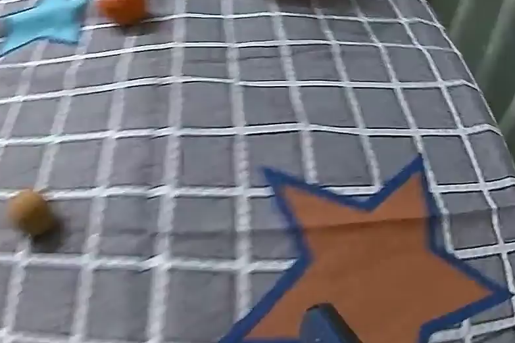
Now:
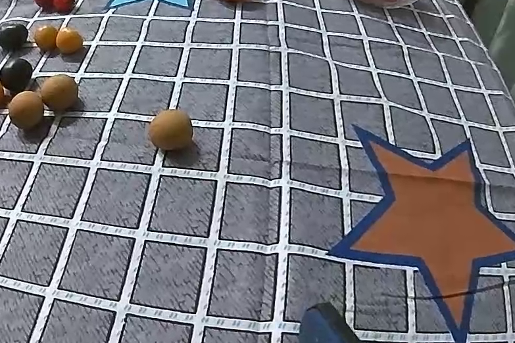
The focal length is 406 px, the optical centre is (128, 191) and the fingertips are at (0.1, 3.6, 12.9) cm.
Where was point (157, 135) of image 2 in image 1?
[15, 219]
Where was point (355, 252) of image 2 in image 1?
[251, 342]
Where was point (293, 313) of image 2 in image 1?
out of view
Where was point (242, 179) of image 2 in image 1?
[111, 262]
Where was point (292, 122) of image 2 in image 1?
[179, 176]
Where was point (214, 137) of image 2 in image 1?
[85, 209]
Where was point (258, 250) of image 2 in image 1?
out of view
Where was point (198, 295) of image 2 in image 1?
out of view
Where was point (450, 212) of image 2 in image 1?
[390, 264]
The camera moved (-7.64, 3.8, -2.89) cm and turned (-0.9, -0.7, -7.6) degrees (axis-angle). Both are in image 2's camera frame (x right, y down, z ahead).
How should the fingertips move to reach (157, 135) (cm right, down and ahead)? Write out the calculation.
Same point in image 1: (15, 219)
Lens distortion: small
With the camera's turn undone = (15, 219) rotated by (0.9, 0.7, 7.6) degrees = (18, 198)
Parallax in x = 18 − 157 = -139 px
Pixels from centre = 18 − 128 = -110 px
Depth = (focal length × move right − pixels from centre × move ahead) ÷ parallax = (406 × (-7.64) − (-110) × (-2.89)) ÷ (-139) = (-3101.84 − 317.9) ÷ (-139) = -3419.74 ÷ (-139) = 24.6 cm
Right of the camera = (x − centre x) × depth ÷ focal length = (157 − 128) × 24.6 ÷ 406 = 1.8 cm
Down from the camera = (y − centre y) × depth ÷ focal length = (135 − 191) × 24.6 ÷ 406 = -3.4 cm
From the fingertips = (right, down, depth) − fingertips = (1.8, -3.4, 24.6) − (0.1, 3.6, 12.9) = (1.7, -7.0, 11.7) cm
Between the fingers? no
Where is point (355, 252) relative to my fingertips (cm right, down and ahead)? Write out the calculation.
Same point in image 1: (251, 342)
Lens distortion: too large to triangulate
Estimated depth ≈ 19.4 cm
Right of the camera ≈ 12.3 cm
Down from the camera ≈ 3.3 cm
From the fingertips = (right, down, depth) − fingertips = (12.3, 3.3, 19.4) − (0.1, 3.6, 12.9) = (12.2, -0.3, 6.5) cm
Between the fingers? no
